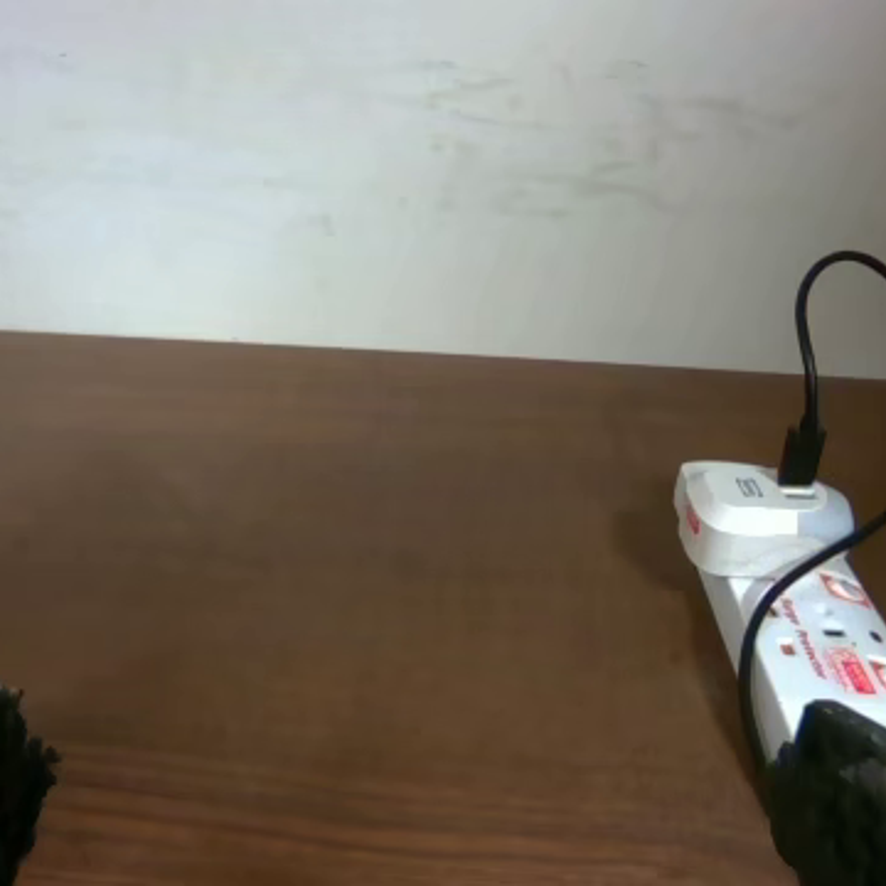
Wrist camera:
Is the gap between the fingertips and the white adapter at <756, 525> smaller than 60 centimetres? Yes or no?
Yes

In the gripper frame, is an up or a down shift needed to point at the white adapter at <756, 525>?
Down

